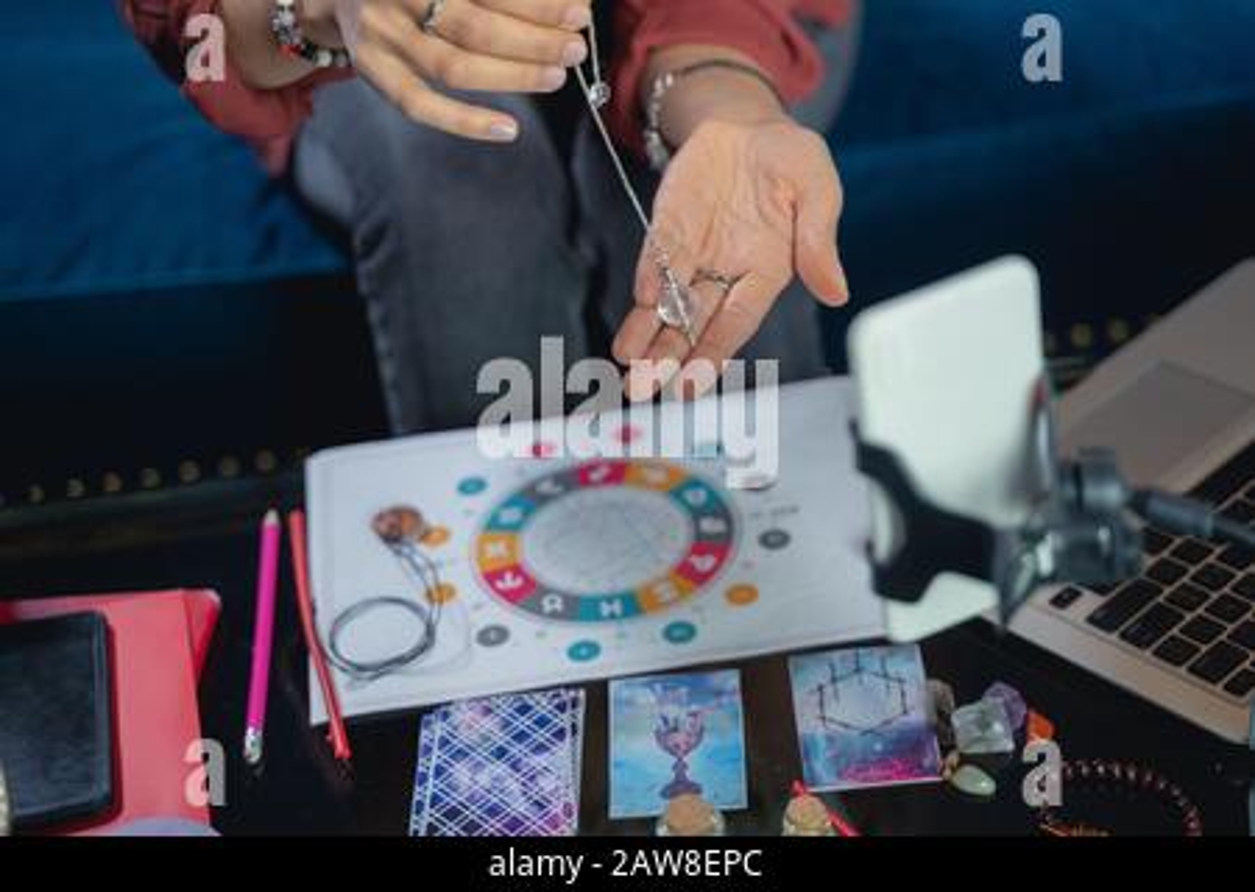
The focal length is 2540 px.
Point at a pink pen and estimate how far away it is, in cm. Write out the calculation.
Position in the image: (263, 639)
Opposite edges: (255, 767), (271, 511)
Span in pixels = sqrt((271 - 255)**2 + (767 - 511)**2) = 256 px
Actual span ~ 12.7 cm
Depth = focal length * actual span / span in pixels = 2540 * 12.7 / 256 = 126.0 cm
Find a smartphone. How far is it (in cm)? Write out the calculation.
Position in the image: (952, 419)
Opposite edges: (932, 634), (969, 271)
Span in pixels = sqrt((969 - 932)**2 + (634 - 271)**2) = 365 px
Actual span ~ 12.6 cm
Depth = focal length * actual span / span in pixels = 2540 * 12.6 / 365 = 87.7 cm
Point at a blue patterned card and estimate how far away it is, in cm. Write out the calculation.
Position in the image: (500, 767)
Opposite edges: (414, 801), (581, 737)
Span in pixels = sqrt((581 - 414)**2 + (801 - 737)**2) = 179 px
Actual span ~ 8.0 cm
Depth = focal length * actual span / span in pixels = 2540 * 8.0 / 179 = 113.5 cm
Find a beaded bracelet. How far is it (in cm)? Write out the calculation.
Position in the image: (1122, 781)
Opposite edges: (1041, 809), (1197, 806)
Span in pixels = sqrt((1197 - 1041)**2 + (809 - 806)**2) = 156 px
Actual span ~ 6.7 cm
Depth = focal length * actual span / span in pixels = 2540 * 6.7 / 156 = 109.1 cm
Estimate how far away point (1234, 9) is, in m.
1.775
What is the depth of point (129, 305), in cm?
170.3
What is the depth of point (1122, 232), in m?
1.813
